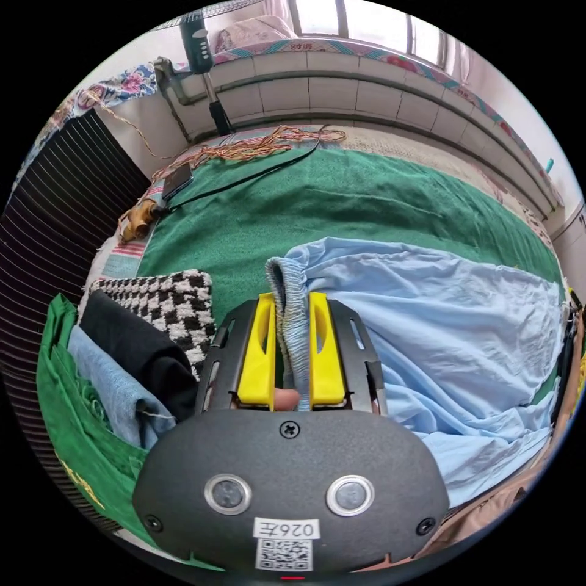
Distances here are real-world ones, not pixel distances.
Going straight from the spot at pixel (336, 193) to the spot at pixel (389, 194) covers 13.8 cm.
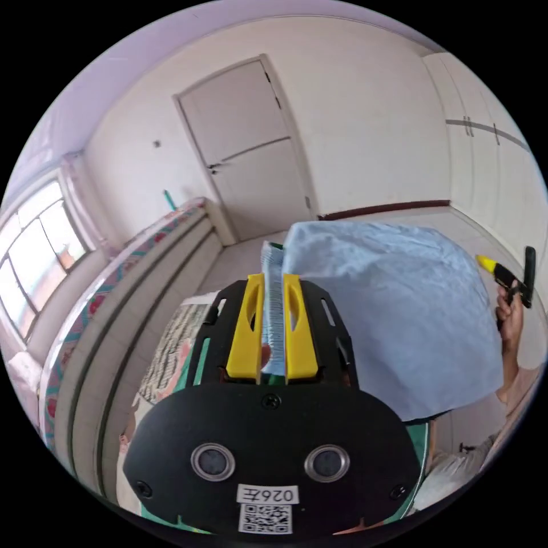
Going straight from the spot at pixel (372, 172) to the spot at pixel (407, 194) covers 79.8 cm.
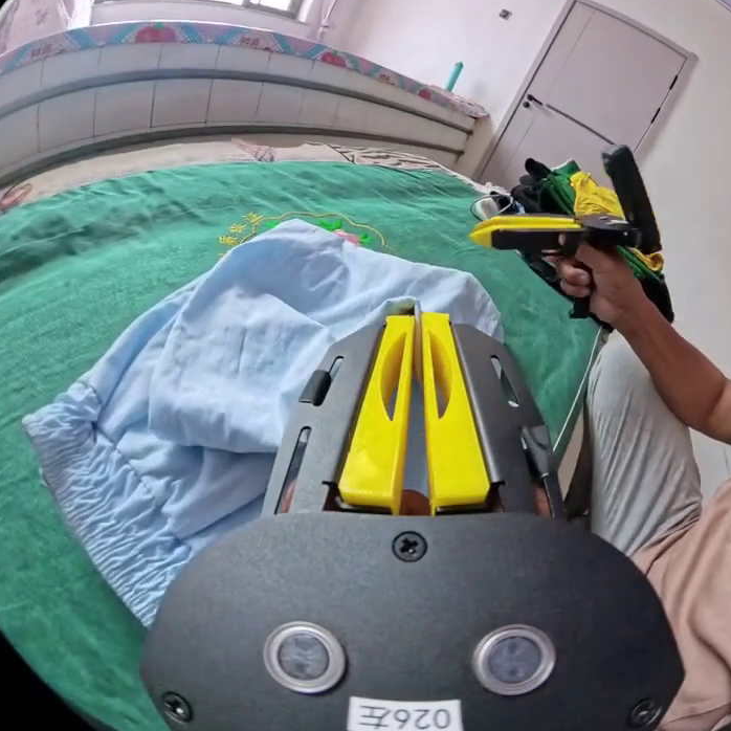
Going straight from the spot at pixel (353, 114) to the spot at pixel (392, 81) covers 48.1 cm.
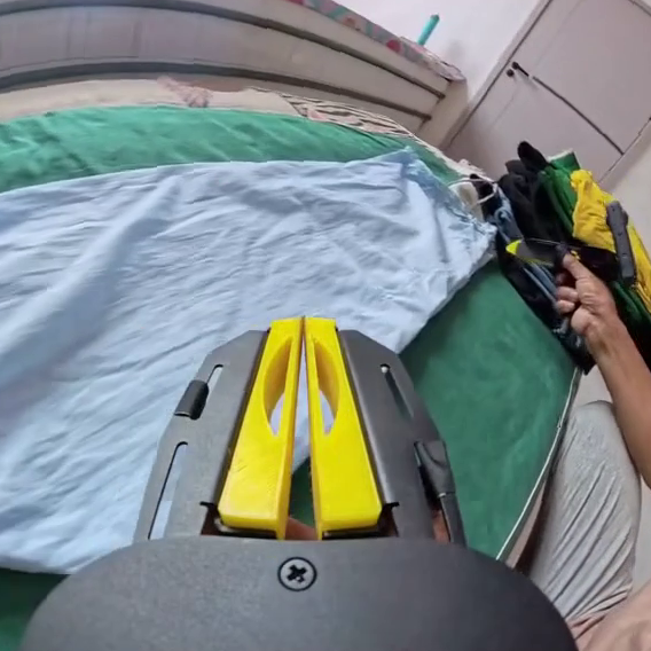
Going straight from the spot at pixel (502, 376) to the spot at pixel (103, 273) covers 73.4 cm.
